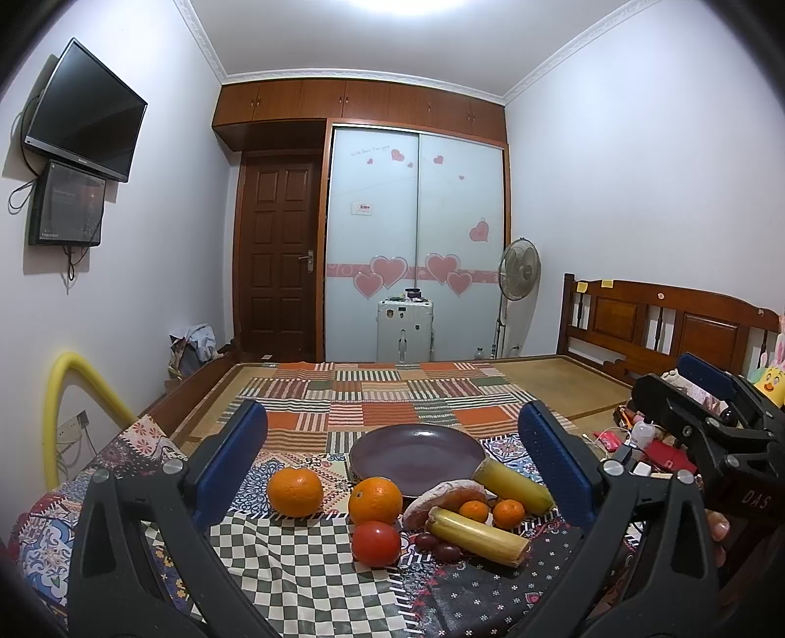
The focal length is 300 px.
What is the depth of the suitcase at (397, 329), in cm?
197.5
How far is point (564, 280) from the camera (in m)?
1.753
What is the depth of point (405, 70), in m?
1.932
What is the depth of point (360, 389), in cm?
117.8
